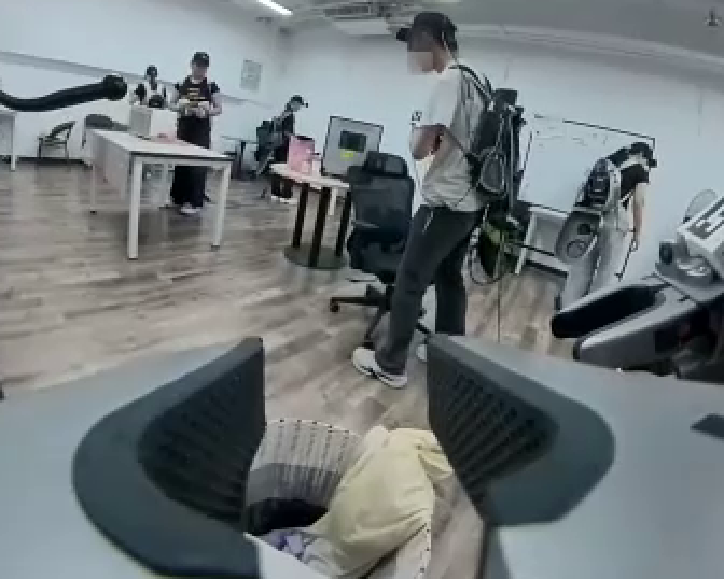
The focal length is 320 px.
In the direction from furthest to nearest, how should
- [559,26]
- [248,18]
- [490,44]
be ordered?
[248,18]
[490,44]
[559,26]

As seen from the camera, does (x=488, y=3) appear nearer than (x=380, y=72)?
Yes

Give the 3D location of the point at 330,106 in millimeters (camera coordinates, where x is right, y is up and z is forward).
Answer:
(-510, 2981, 4719)

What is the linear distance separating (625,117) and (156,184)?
589.3cm

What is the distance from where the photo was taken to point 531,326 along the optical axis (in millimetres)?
2396

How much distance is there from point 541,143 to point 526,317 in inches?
66.56

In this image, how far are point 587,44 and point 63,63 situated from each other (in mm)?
6500

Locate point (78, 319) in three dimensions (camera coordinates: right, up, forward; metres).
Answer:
(-1.337, -0.236, 1.301)

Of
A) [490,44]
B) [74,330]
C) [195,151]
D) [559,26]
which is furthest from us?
[490,44]

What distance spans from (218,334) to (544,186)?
3.044 meters

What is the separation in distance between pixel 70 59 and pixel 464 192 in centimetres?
502.5

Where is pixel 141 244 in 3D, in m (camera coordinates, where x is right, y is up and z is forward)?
(-1.654, 0.252, 2.150)

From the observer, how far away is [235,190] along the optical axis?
4325mm

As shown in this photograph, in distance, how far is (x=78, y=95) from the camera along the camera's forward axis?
0.158 metres

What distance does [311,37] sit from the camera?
4529 millimetres

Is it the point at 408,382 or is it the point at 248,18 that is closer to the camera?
the point at 408,382

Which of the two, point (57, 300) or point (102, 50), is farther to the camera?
point (102, 50)

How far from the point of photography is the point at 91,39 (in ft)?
8.500

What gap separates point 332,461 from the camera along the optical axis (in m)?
0.799

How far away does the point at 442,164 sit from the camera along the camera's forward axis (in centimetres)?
123.4

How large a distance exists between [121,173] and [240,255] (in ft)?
3.511

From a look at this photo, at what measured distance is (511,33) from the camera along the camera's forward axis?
2699 millimetres

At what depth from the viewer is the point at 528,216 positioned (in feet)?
11.293
